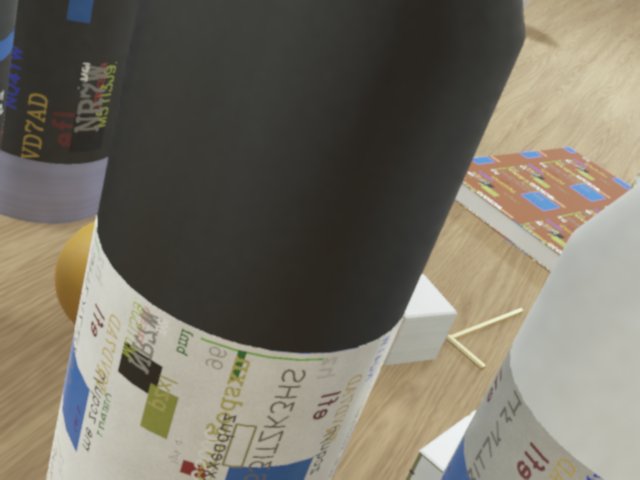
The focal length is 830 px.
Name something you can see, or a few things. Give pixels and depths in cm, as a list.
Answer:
- hex key [474, 329]: 51.4 cm

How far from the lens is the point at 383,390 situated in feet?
1.450

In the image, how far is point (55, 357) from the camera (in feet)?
1.279

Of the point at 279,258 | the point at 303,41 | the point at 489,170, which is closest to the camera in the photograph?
the point at 303,41

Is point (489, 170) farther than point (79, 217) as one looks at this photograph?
Yes

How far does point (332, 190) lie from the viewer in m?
0.171

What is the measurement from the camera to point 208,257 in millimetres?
181

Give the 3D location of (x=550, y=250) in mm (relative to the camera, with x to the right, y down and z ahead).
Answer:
(171, 8, 614)

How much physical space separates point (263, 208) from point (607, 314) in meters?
0.083

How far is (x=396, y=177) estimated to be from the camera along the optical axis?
174 mm

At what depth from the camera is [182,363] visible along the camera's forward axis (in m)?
0.196

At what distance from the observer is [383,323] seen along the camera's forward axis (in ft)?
0.674

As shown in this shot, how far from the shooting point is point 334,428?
0.222m

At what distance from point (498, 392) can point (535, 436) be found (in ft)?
0.069

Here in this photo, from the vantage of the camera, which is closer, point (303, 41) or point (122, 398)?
point (303, 41)

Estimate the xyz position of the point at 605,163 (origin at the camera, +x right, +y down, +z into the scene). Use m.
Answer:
(0.297, -0.080, 0.862)

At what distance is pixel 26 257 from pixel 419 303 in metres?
0.215

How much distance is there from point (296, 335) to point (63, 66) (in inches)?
11.42
